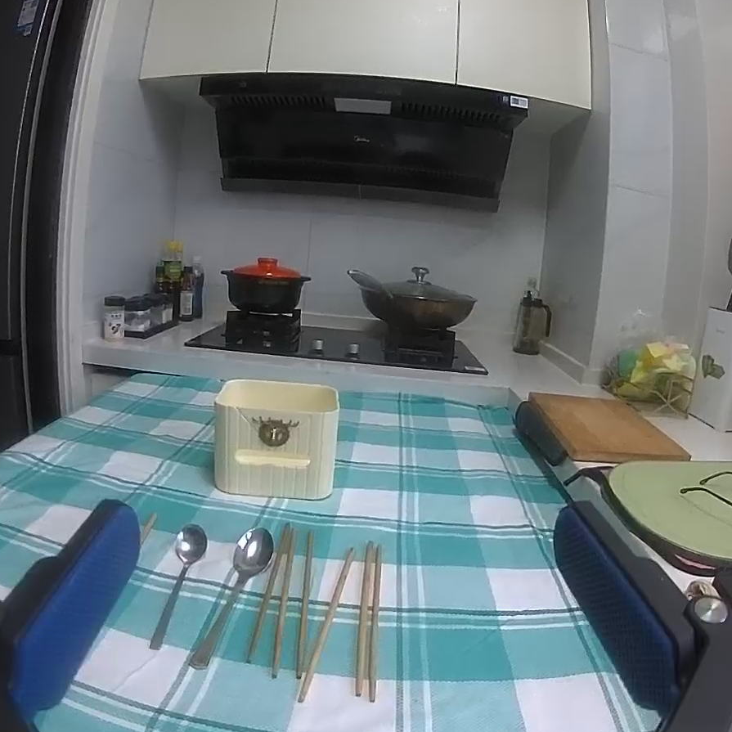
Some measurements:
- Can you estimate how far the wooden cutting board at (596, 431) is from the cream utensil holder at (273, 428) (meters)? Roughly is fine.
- It's about 0.51 meters.
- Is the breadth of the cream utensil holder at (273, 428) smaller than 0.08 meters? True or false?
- false
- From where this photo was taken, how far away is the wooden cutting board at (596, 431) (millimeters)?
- It's roughly 733 millimeters from the lens.
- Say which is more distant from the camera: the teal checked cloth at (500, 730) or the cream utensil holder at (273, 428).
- That's the cream utensil holder.
